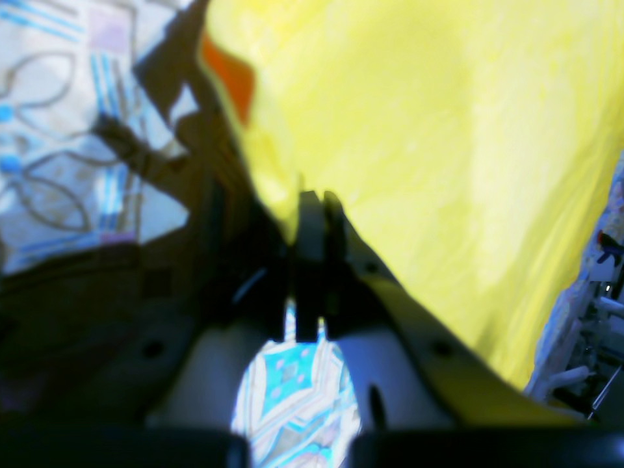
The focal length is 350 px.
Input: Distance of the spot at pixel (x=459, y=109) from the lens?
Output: 7.1 inches
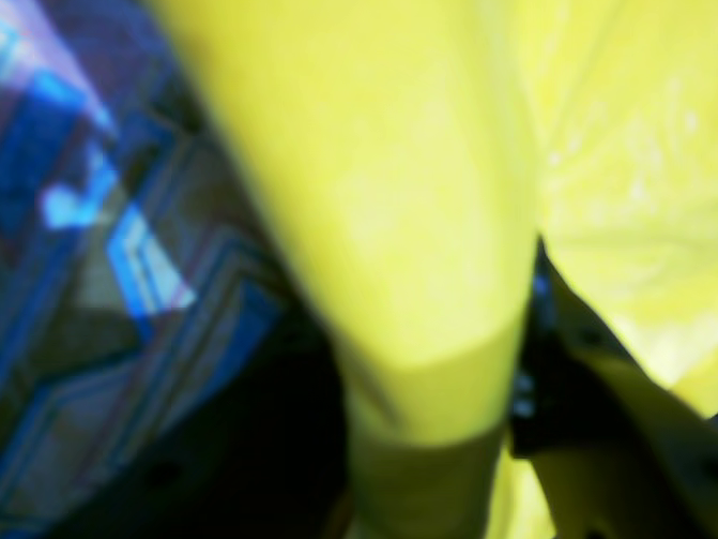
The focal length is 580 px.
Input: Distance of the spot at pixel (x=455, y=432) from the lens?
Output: 3.4 inches
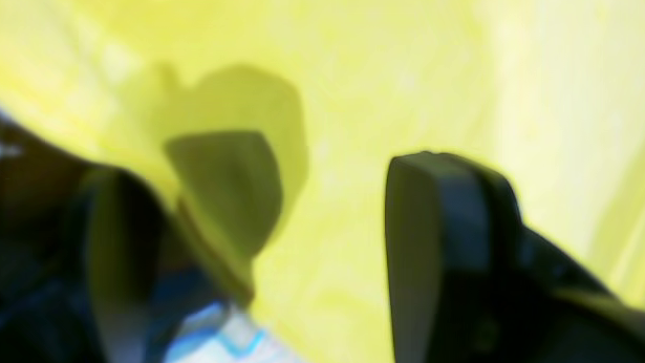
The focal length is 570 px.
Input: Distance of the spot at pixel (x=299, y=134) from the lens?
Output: 5.3 inches
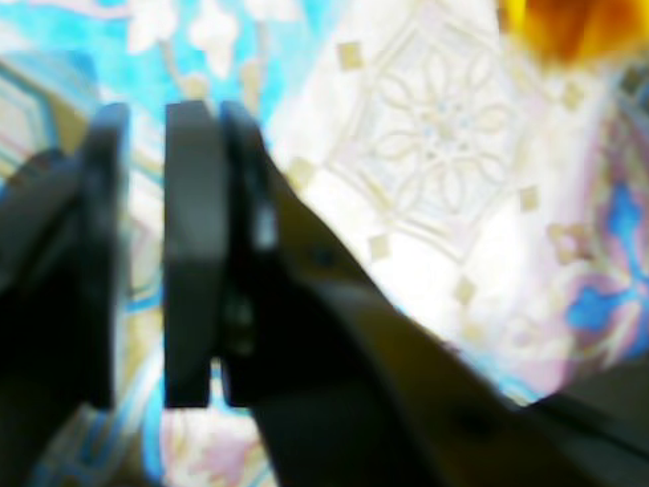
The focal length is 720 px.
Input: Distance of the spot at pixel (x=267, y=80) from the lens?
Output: 7.1 inches
